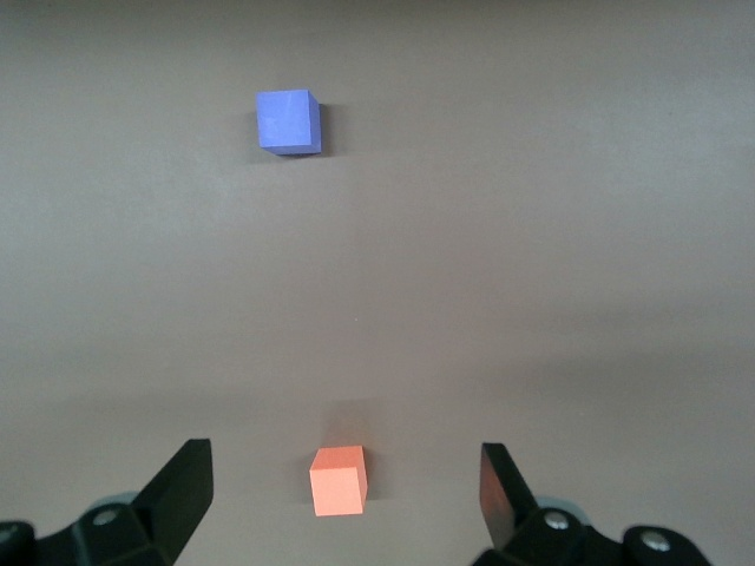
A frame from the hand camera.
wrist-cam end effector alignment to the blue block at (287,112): left: 8.9 cm, up: 21.0 cm
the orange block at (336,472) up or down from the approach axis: down
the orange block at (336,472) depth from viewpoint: 56.7 cm
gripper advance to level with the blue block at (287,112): 37.0 cm
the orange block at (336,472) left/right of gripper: left
